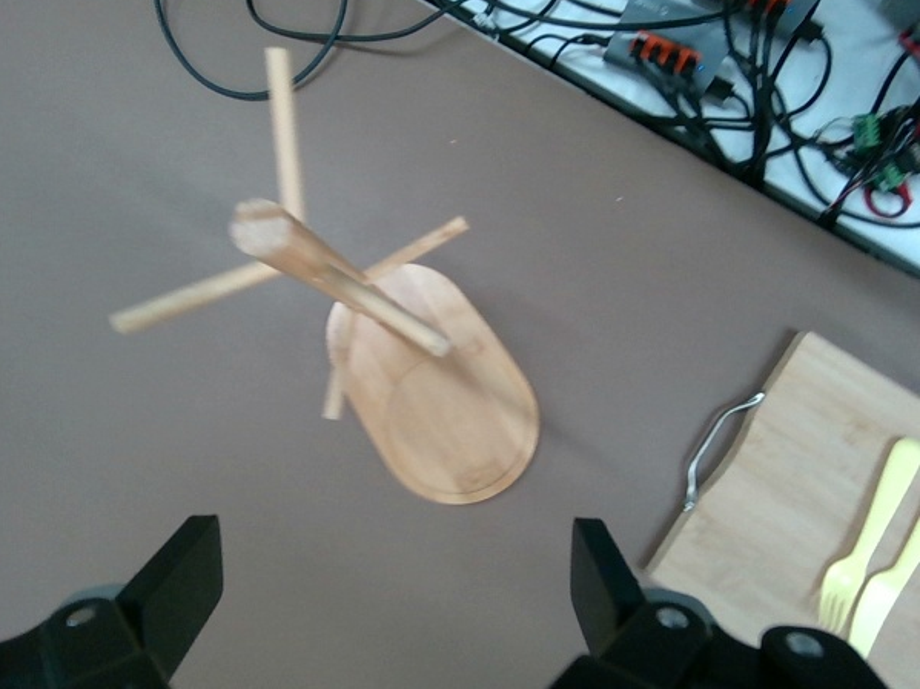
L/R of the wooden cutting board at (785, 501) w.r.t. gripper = Right
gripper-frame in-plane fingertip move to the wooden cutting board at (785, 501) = Right: 11.4 inches, then down: 4.1 inches
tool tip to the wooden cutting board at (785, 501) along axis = 11.8 inches
